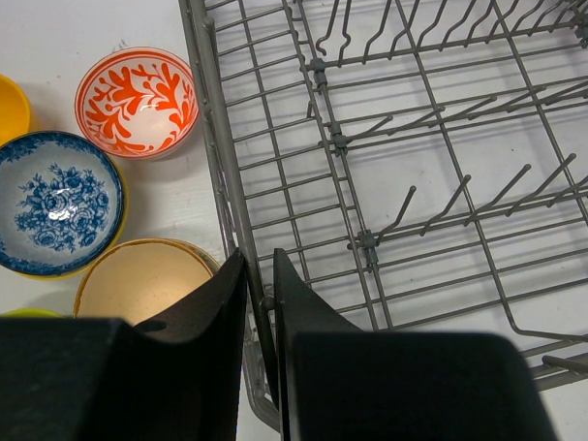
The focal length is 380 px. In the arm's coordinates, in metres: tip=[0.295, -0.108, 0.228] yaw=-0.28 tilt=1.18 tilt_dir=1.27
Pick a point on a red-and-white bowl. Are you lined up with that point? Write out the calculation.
Red-and-white bowl: pixel (137, 106)
Going straight down, the gripper lands at: (258, 296)
Error right in the image ~ -0.130 m
Error up in the image ~ 0.188 m
Image right, in the arm's axes = (cos(yaw), sin(yaw)) = (cos(-0.28), sin(-0.28)) = (0.961, -0.276)
Image up, in the arm's axes = (-sin(yaw), cos(yaw)) = (0.276, 0.961)
Move = error right * image right + error up * image up = -0.130 * (0.961, -0.276) + 0.188 * (0.276, 0.961) = (-0.073, 0.217) m
Target = tip + move = (0.295, -0.108) + (-0.073, 0.217) = (0.222, 0.109) m
Length of the move = sqrt((-0.073)**2 + 0.217**2) = 0.229 m
Lined up (within 0.02 m)? 0.229 >= 0.02, so no
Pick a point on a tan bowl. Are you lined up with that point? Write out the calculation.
Tan bowl: pixel (143, 275)
Going straight down, the gripper lands at: (258, 296)
Error right in the image ~ -0.095 m
Error up in the image ~ 0.011 m
Image right, in the arm's axes = (cos(yaw), sin(yaw)) = (cos(-0.28), sin(-0.28)) = (0.961, -0.276)
Image up, in the arm's axes = (-sin(yaw), cos(yaw)) = (0.276, 0.961)
Move = error right * image right + error up * image up = -0.095 * (0.961, -0.276) + 0.011 * (0.276, 0.961) = (-0.088, 0.037) m
Target = tip + move = (0.295, -0.108) + (-0.088, 0.037) = (0.207, -0.071) m
Length of the move = sqrt((-0.088)**2 + 0.037**2) = 0.095 m
Lined up (within 0.02 m)? 0.095 >= 0.02, so no
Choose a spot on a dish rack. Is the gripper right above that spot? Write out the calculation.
Dish rack: pixel (395, 121)
Going straight down, the gripper lands at: (258, 296)
Error right in the image ~ 0.143 m
Error up in the image ~ 0.185 m
Image right, in the arm's axes = (cos(yaw), sin(yaw)) = (cos(-0.28), sin(-0.28)) = (0.961, -0.276)
Image up, in the arm's axes = (-sin(yaw), cos(yaw)) = (0.276, 0.961)
Move = error right * image right + error up * image up = 0.143 * (0.961, -0.276) + 0.185 * (0.276, 0.961) = (0.188, 0.138) m
Target = tip + move = (0.295, -0.108) + (0.188, 0.138) = (0.483, 0.030) m
Length of the move = sqrt(0.188**2 + 0.138**2) = 0.233 m
Lined up (within 0.02 m)? 0.233 >= 0.02, so no
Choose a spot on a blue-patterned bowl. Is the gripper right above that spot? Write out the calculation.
Blue-patterned bowl: pixel (46, 204)
Going straight down, the gripper lands at: (258, 296)
Error right in the image ~ -0.197 m
Error up in the image ~ 0.078 m
Image right, in the arm's axes = (cos(yaw), sin(yaw)) = (cos(-0.28), sin(-0.28)) = (0.961, -0.276)
Image up, in the arm's axes = (-sin(yaw), cos(yaw)) = (0.276, 0.961)
Move = error right * image right + error up * image up = -0.197 * (0.961, -0.276) + 0.078 * (0.276, 0.961) = (-0.168, 0.129) m
Target = tip + move = (0.295, -0.108) + (-0.168, 0.129) = (0.127, 0.021) m
Length of the move = sqrt((-0.168)**2 + 0.129**2) = 0.212 m
Lined up (within 0.02 m)? 0.212 >= 0.02, so no
